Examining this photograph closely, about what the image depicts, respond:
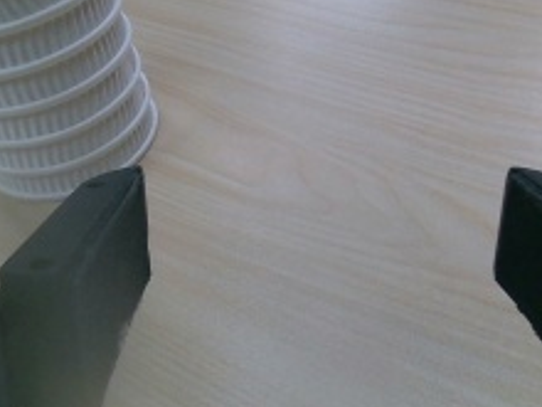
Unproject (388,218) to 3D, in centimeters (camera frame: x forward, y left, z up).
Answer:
(19.7, -4.3, -0.5)

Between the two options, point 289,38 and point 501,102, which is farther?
point 289,38

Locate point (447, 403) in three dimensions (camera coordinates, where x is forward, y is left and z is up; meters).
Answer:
(0.152, -0.049, -0.055)

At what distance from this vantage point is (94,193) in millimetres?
89

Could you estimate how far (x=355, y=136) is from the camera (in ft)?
0.75

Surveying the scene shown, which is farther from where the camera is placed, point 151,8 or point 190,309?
point 151,8

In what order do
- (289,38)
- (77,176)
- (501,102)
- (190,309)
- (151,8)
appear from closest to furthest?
(190,309), (77,176), (501,102), (289,38), (151,8)

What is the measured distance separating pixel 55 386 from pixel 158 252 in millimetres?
124

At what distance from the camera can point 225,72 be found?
0.27 meters

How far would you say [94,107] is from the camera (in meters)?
0.20

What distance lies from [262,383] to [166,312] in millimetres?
41

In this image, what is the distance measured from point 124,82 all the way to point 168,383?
113mm

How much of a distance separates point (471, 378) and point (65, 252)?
0.13m

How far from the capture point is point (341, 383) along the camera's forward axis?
15.8 cm

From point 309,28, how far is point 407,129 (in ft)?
0.32

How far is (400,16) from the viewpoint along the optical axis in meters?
0.29

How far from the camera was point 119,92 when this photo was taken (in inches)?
8.11

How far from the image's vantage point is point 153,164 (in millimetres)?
228

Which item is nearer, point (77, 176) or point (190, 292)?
point (190, 292)

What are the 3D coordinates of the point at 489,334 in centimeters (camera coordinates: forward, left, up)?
(16.4, -6.6, -3.9)

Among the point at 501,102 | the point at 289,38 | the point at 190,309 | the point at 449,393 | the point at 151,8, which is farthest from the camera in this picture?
the point at 151,8

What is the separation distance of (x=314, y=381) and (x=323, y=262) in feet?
0.14

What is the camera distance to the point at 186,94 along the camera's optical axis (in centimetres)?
25.9
